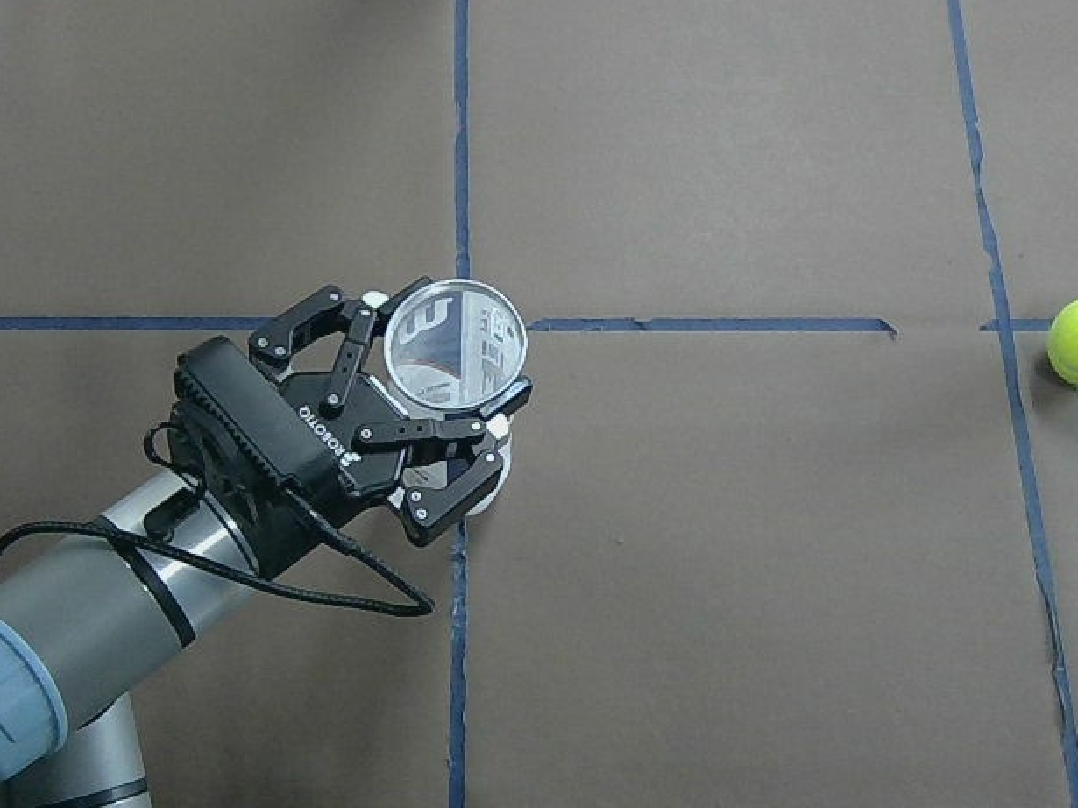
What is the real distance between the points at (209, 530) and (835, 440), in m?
0.480
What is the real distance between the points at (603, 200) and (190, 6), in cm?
37.4
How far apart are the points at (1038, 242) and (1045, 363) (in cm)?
10.6
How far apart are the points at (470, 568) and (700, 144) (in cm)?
38.6
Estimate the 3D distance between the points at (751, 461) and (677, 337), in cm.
10.8
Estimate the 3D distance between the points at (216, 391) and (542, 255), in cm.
44.0
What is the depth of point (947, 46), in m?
0.987
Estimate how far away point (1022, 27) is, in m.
0.990
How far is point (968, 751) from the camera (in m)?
0.791
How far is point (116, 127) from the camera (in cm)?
95.4
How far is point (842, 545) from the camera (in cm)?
84.2
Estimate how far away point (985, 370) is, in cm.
89.0
